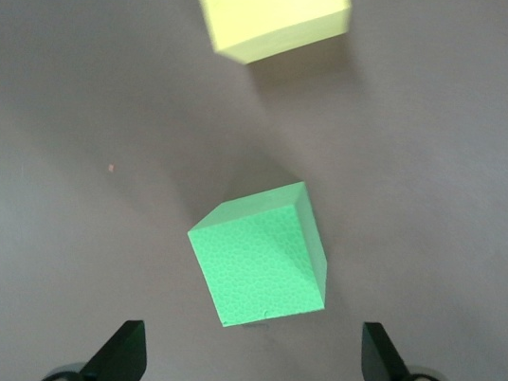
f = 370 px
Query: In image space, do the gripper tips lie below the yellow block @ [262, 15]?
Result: yes
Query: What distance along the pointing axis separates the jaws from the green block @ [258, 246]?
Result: ~2.8 cm
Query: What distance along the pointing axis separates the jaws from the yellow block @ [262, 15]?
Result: ~1.3 cm
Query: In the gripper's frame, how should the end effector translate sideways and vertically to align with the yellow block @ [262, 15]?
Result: 0.4 cm to the right and 14.6 cm up
